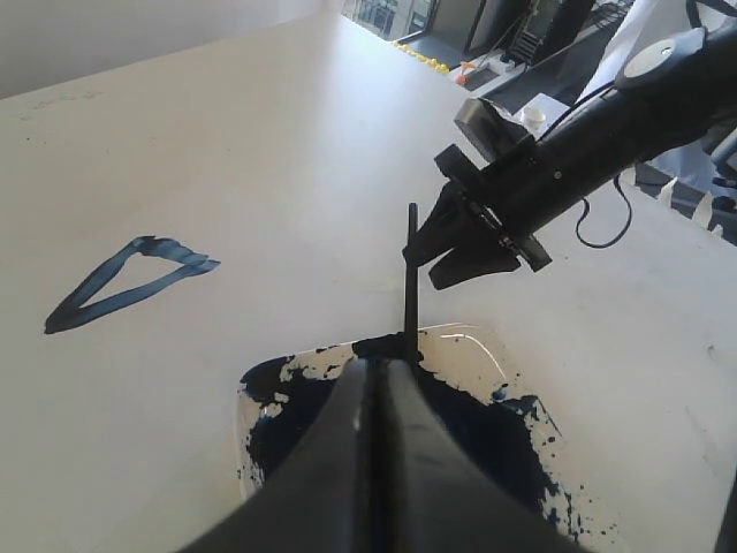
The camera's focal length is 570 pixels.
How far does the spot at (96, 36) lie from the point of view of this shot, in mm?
Approximately 672 mm
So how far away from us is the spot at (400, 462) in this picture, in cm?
Approximately 7.9 cm
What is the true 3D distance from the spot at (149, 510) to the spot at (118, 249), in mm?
Approximately 227 mm
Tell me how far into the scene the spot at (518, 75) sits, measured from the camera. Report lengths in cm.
Approximately 248.3 cm
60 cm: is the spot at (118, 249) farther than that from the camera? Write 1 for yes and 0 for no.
0
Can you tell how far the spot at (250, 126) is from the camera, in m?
Approximately 0.663 m
